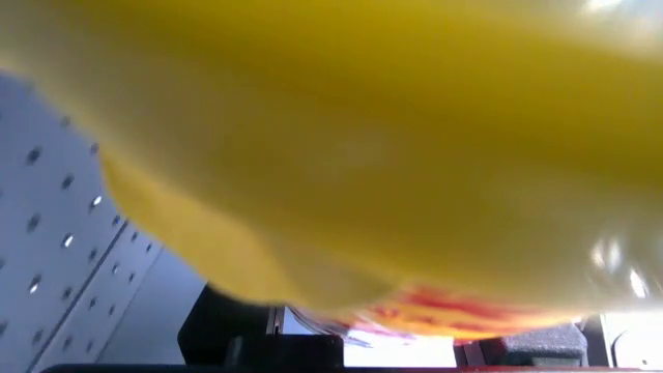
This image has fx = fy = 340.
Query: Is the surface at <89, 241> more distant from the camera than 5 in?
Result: Yes
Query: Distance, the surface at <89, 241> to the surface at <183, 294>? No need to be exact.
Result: 3 in
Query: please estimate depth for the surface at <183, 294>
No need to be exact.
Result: 10 in
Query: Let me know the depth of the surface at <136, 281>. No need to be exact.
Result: 10 in
